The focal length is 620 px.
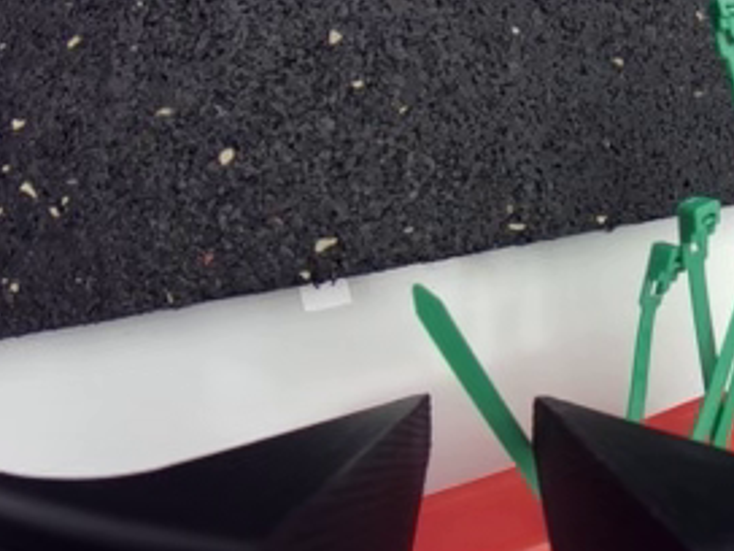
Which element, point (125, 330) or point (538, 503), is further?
point (125, 330)

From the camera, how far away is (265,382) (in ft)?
0.611

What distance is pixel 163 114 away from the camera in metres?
0.169

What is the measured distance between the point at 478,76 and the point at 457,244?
2.03 inches

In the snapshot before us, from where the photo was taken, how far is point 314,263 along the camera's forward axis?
175 mm

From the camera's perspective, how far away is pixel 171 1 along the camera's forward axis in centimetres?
16.7

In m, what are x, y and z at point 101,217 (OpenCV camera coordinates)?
(-0.079, -0.016, 0.169)

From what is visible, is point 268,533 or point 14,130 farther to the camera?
point 14,130

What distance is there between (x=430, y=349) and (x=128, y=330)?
0.095 m

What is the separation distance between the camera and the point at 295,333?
0.186 meters

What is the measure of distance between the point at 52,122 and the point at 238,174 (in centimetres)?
6.3

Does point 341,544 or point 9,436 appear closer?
point 341,544

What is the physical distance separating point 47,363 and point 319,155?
0.110 metres

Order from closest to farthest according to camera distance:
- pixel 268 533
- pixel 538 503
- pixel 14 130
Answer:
1. pixel 268 533
2. pixel 538 503
3. pixel 14 130

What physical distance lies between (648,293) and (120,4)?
0.169 meters

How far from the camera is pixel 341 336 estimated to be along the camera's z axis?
18.7 cm

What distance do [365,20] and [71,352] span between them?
0.446ft

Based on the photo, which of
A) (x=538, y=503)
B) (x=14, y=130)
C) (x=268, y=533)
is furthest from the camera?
(x=14, y=130)

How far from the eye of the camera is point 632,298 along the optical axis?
196mm

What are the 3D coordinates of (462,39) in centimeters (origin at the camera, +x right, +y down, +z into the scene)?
(2.7, -7.2, 17.6)

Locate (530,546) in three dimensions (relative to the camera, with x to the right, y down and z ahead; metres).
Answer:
(0.035, 0.062, 0.126)

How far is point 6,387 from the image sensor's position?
17.7 centimetres

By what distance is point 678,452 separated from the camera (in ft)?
0.209
